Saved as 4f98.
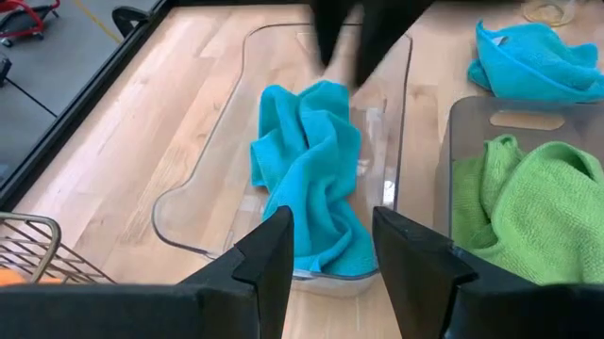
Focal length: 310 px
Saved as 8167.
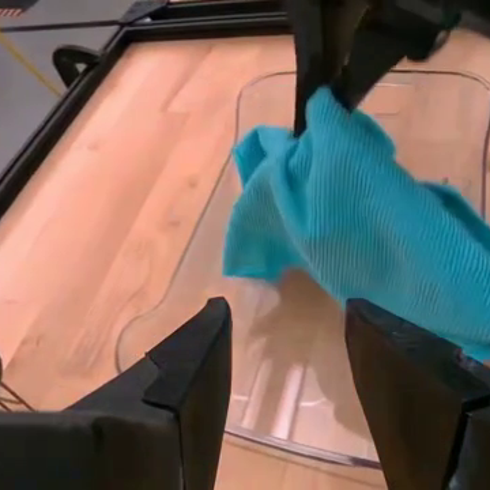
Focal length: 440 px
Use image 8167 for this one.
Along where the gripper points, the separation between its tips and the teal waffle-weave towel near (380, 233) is 8.7 centimetres.
